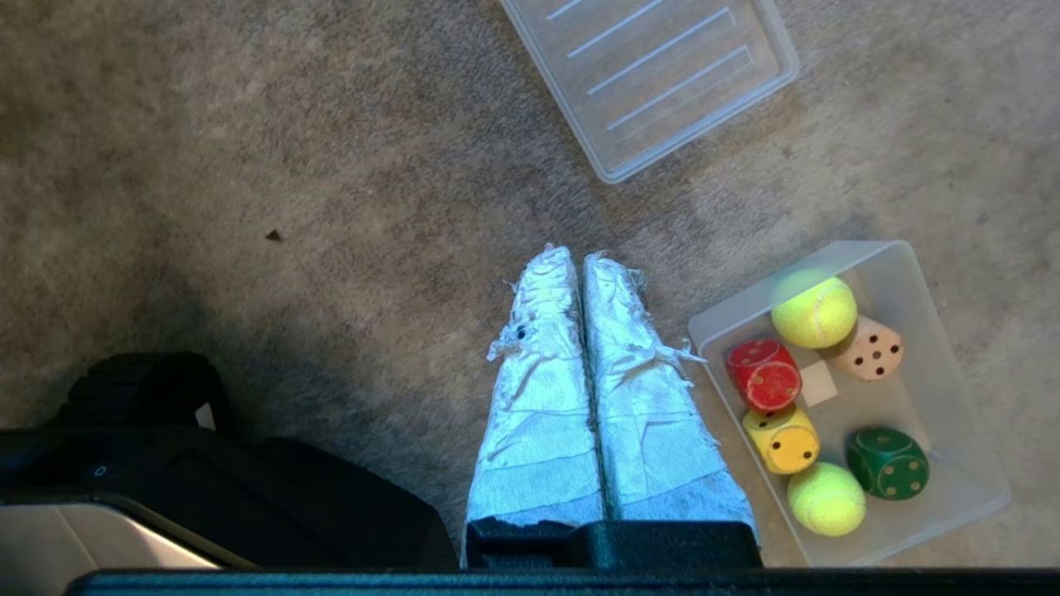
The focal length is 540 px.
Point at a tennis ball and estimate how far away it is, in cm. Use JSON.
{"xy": [826, 495], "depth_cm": 48.1}
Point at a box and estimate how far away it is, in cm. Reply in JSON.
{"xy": [914, 402], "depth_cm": 49.6}
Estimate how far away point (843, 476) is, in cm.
48.8
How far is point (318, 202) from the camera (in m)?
0.475
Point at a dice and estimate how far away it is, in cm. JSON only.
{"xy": [884, 454], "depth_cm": 48.0}
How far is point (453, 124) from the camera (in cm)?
45.7
